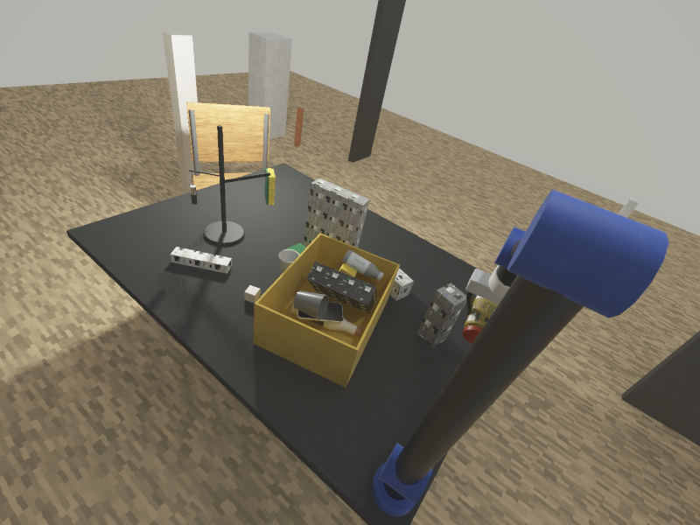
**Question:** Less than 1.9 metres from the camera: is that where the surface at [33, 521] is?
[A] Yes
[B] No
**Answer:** A

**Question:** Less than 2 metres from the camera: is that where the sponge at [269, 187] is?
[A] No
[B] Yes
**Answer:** B

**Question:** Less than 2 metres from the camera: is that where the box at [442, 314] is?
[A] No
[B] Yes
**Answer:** B

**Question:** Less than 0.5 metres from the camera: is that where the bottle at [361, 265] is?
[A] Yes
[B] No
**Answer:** B

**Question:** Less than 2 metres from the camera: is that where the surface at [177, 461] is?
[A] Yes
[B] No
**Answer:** A

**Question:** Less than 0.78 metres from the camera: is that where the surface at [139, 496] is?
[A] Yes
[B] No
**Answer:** B

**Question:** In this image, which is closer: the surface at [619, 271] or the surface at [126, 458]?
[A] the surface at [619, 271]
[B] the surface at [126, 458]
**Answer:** A

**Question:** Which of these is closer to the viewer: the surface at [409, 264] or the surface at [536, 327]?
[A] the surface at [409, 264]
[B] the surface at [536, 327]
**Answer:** B

